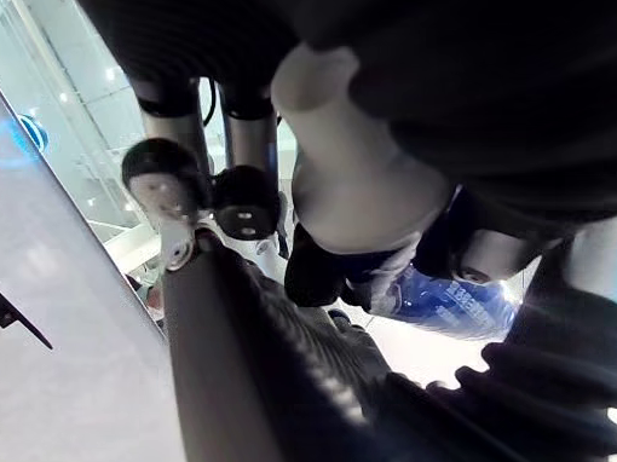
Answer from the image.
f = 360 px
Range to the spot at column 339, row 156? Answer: About 6.7 centimeters
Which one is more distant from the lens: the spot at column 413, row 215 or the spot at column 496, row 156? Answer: The spot at column 413, row 215
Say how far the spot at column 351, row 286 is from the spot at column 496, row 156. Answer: About 5.8 centimeters
